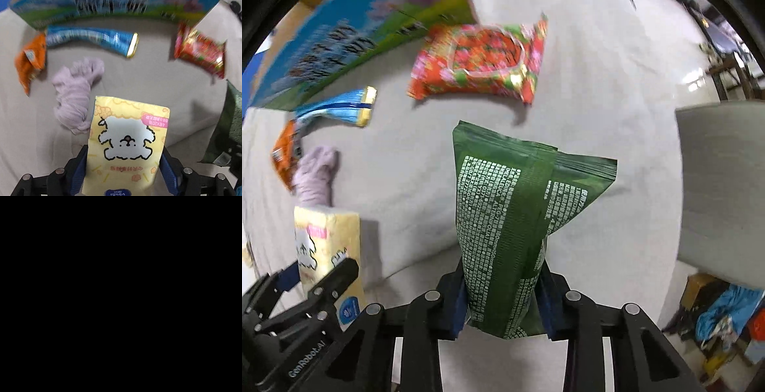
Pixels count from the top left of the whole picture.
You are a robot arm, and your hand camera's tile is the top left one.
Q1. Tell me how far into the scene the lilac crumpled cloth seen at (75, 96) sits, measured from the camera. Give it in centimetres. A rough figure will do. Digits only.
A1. 16

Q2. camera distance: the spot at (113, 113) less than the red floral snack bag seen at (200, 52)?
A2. Yes

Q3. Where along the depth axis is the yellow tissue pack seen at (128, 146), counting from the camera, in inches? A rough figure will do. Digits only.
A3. 4

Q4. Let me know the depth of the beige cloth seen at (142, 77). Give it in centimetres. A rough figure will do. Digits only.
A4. 18

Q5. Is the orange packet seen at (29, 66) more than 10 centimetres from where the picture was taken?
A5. Yes

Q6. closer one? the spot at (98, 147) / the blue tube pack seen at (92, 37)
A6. spot at (98, 147)

